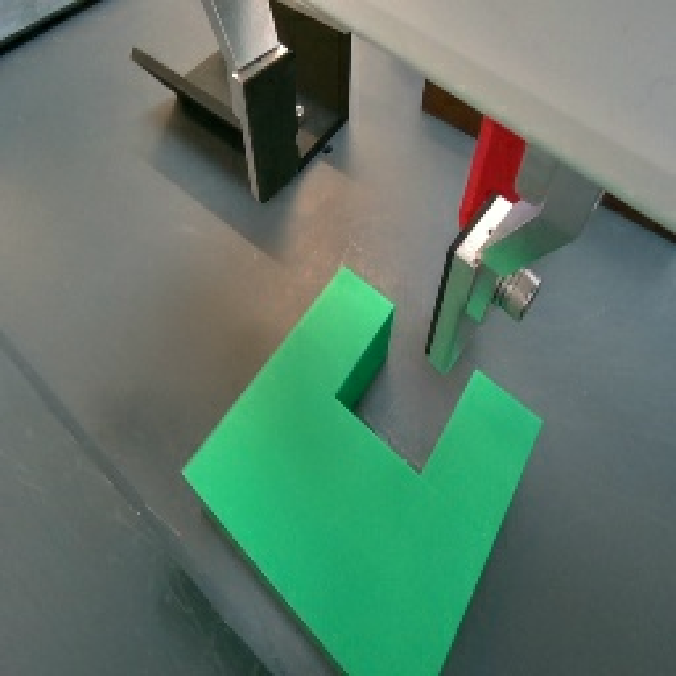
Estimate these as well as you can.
### In terms of distance to the camera, which is greater: the spot at [492, 656] or the spot at [204, 286]?
the spot at [204, 286]

### How far away from the viewer does the spot at [363, 484] sit?
approximately 15.1 centimetres

### Is the spot at [331, 545] less than 20 centimetres from the camera? Answer yes or no.
yes

### I need to know if the spot at [260, 439] is closer than 8 centimetres to the camera. Answer yes or no.
no

